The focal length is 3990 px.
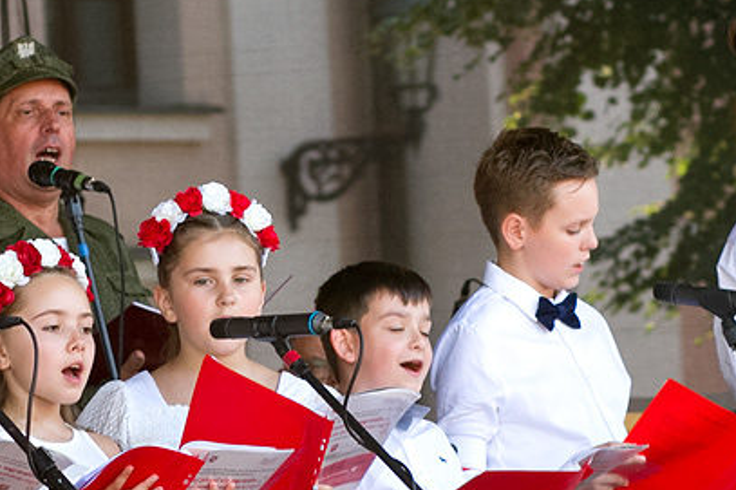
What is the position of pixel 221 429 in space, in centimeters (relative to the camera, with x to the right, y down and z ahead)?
(-22, 28, 608)

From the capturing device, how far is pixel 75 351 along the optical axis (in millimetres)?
6722

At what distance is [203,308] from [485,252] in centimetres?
317

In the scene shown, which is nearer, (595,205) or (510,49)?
(595,205)

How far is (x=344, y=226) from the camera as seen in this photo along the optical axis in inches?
398

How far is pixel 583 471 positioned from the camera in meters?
6.59

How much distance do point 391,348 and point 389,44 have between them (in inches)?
115

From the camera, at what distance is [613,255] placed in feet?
34.9

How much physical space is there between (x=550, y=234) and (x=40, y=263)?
48.1 inches

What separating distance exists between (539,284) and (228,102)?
2.51 m

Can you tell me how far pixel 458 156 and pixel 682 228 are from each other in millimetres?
855

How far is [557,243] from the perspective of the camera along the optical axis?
7.56 metres

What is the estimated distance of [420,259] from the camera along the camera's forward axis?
1013 cm

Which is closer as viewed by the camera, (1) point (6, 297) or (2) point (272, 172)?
(1) point (6, 297)

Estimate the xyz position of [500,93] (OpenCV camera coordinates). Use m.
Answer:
(0.34, -0.39, 10.28)

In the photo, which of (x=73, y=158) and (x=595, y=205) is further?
(x=73, y=158)

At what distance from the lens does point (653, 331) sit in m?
10.5

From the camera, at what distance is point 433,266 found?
1011cm

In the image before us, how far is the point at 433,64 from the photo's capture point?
402 inches

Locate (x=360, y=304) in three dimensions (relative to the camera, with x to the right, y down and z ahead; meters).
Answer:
(-0.01, 0.11, 7.52)

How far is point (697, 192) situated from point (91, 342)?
4216 mm
